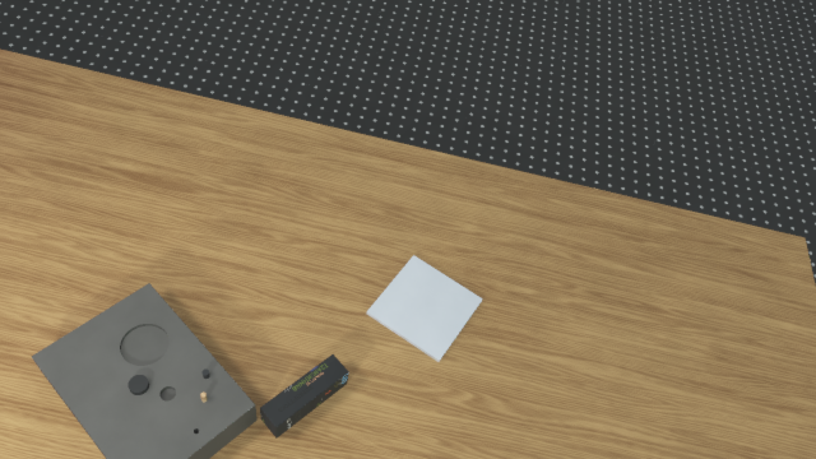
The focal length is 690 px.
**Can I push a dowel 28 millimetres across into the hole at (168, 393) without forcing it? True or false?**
false

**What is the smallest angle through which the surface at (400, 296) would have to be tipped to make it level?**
~0°

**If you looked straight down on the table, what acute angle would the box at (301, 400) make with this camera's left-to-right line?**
~43°

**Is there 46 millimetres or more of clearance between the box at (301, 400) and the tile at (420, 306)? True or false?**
true

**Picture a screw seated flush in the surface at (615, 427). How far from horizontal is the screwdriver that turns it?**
~90°

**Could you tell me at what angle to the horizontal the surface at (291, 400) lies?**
~0°

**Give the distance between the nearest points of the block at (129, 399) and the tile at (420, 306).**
~172 millimetres

